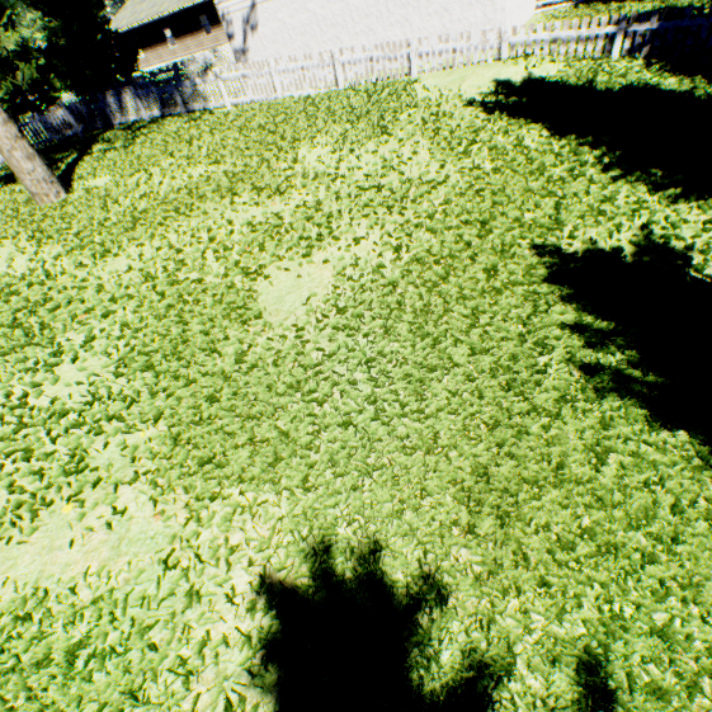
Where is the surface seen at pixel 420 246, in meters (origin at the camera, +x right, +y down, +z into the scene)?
(0.88, -1.46, 5.56)

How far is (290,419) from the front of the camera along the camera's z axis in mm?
3766

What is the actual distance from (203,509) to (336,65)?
14.7 meters

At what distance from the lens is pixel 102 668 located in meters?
2.59

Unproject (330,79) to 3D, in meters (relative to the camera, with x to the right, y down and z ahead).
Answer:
(-0.83, -9.17, 13.96)

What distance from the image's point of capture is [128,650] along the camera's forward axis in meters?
2.62

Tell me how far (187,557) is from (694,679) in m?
3.28

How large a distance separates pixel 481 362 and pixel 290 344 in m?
2.03

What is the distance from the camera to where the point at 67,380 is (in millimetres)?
4828

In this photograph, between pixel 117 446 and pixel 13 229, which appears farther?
pixel 13 229

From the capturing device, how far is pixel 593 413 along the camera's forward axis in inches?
137

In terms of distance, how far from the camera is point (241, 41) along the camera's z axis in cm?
1601

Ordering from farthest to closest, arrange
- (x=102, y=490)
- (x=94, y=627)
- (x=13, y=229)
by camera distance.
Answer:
(x=13, y=229)
(x=102, y=490)
(x=94, y=627)

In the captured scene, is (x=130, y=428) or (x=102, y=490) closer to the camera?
(x=102, y=490)

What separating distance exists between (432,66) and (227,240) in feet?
31.5

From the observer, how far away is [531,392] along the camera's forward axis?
3642 mm

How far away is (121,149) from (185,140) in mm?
3624

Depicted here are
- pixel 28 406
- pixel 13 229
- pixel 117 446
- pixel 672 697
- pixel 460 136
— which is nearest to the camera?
pixel 672 697

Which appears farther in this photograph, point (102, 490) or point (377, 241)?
point (377, 241)

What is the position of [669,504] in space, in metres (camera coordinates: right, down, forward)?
(2.25, 1.07, 2.85)

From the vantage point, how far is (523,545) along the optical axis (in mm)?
2791

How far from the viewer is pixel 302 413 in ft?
12.6

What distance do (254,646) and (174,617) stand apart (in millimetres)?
642
